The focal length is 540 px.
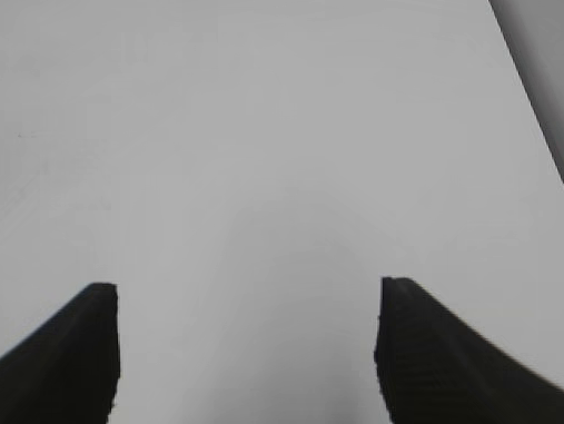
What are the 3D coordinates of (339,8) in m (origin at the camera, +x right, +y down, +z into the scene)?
(0.062, -0.220, 0.593)

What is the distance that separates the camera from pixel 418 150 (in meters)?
0.48

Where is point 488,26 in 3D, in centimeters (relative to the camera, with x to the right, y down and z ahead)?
(22.0, -19.8, 59.5)

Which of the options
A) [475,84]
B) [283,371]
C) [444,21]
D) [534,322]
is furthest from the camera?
[444,21]

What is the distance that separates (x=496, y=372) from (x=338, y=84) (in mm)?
464

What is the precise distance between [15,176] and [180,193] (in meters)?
0.13

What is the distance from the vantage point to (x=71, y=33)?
0.53 metres

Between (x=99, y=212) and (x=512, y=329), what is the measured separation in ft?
1.02

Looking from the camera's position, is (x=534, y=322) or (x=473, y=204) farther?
(x=473, y=204)

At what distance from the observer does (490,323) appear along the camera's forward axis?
39.1cm

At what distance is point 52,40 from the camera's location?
52.5 centimetres

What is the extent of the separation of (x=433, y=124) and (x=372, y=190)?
0.10 metres

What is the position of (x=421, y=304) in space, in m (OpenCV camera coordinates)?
(0.026, 0.017, 0.105)

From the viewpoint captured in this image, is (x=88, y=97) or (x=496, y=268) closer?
(x=496, y=268)

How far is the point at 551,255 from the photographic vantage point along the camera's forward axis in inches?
16.89

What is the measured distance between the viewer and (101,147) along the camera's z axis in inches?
17.82

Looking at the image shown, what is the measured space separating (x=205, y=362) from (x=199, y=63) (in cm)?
29.5

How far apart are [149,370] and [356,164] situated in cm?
23.6

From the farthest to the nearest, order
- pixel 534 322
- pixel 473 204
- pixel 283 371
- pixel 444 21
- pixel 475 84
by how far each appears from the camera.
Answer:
1. pixel 444 21
2. pixel 475 84
3. pixel 473 204
4. pixel 534 322
5. pixel 283 371

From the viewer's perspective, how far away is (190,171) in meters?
0.45

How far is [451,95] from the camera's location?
52.7 centimetres

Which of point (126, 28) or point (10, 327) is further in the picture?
point (126, 28)

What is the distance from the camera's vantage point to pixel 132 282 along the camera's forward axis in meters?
0.38
